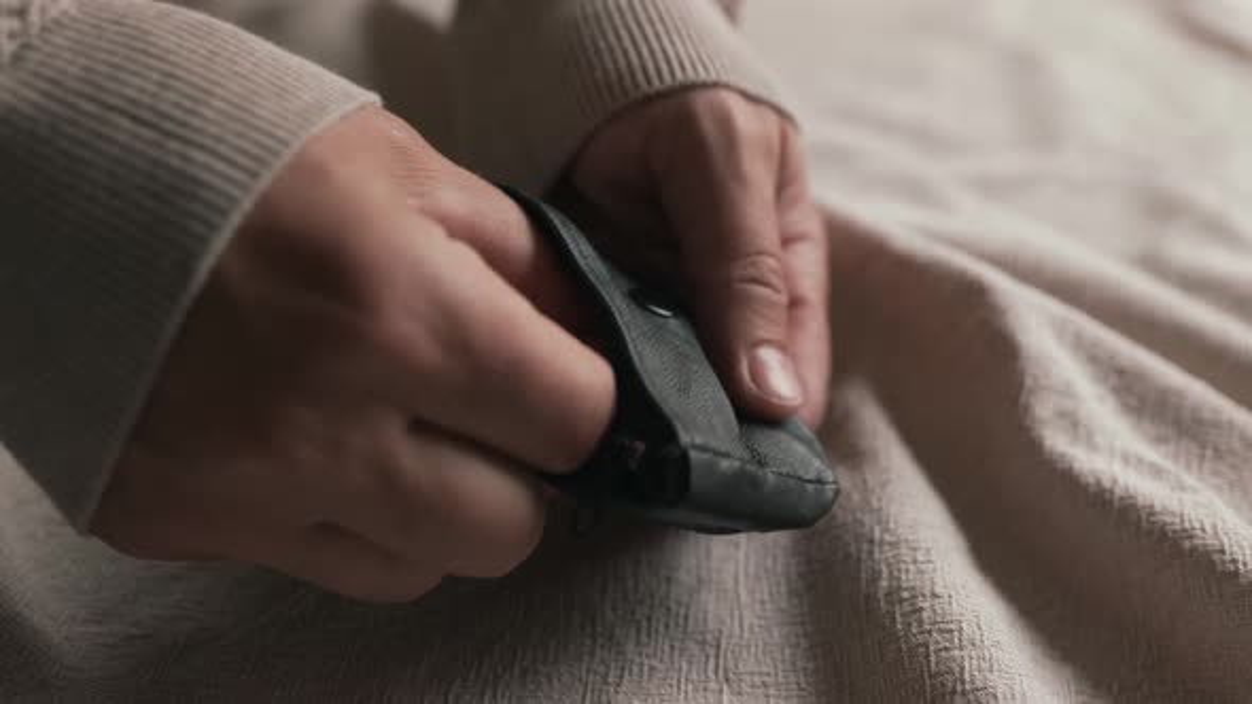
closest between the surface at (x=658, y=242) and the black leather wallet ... the black leather wallet
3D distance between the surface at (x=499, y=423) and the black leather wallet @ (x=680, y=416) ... 1.5 inches
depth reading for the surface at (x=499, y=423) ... 14.2 inches
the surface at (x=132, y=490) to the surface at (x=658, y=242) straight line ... 6.8 inches
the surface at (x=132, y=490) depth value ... 13.9 inches
